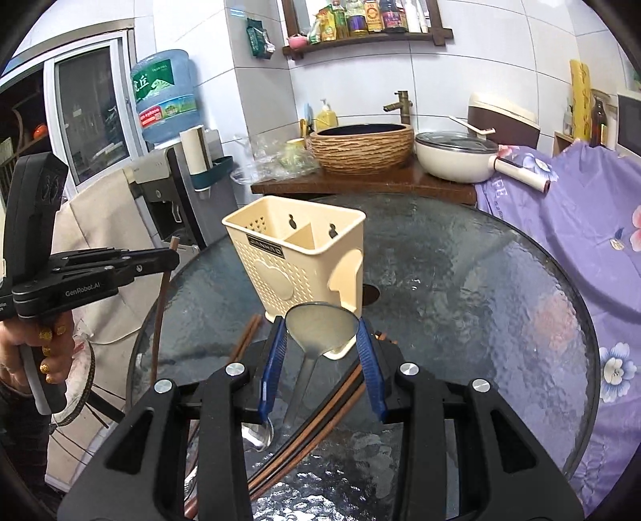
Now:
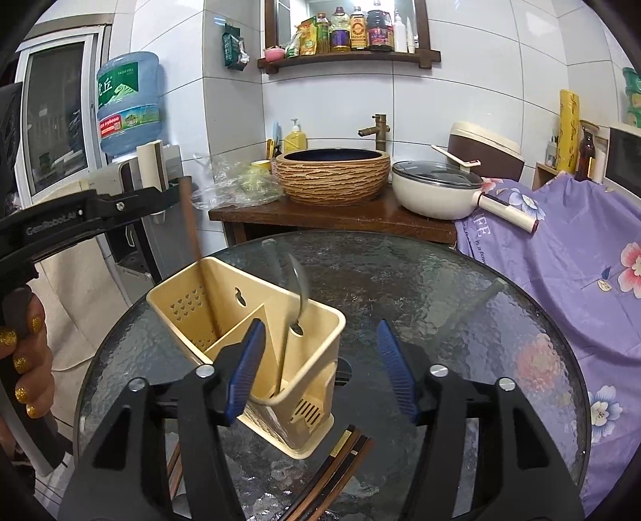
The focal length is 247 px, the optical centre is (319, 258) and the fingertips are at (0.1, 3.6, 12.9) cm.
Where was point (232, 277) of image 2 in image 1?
[286, 207]
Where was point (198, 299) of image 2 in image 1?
[264, 224]
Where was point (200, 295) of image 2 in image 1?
[265, 222]
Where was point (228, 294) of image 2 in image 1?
[284, 221]
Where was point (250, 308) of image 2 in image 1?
[300, 228]
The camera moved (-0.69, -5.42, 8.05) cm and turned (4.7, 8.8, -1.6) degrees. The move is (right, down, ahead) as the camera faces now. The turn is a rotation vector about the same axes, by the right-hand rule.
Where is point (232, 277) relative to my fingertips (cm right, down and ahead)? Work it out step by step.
Match in image 1: (286, 207)
Lens distortion: small
Without the rotation = (286, 207) rotated by (-4.7, -8.8, 1.6) degrees = (248, 225)
Disparity in y = 225 - 277 = -52 px
Pixels from centre = 225 - 258 = -33 px
Depth = (focal length * move down - pixels from centre * move ahead) / disparity = (247 * (-5.42) - (-33) * 8.05) / (-52) = (-1338.74 - (-265.65)) / (-52) = -1073.09 / (-52) = 20.6 cm
Right of the camera ≈ -7.7 cm
Down from the camera ≈ 1.6 cm
Offset = (right, down, depth) - fingertips = (-7.7, 1.6, 20.6) - (0.1, 3.6, 12.9) = (-7.8, -2.0, 7.7) cm
Between the fingers? no
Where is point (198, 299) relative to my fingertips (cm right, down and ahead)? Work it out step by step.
Match in image 1: (264, 224)
Lens distortion: too large to triangulate
Depth ≈ 20.5 cm
Right of the camera ≈ -11.2 cm
Down from the camera ≈ 3.7 cm
Offset = (right, down, depth) - fingertips = (-11.2, 3.7, 20.5) - (0.1, 3.6, 12.9) = (-11.3, 0.1, 7.6) cm
Between the fingers? no
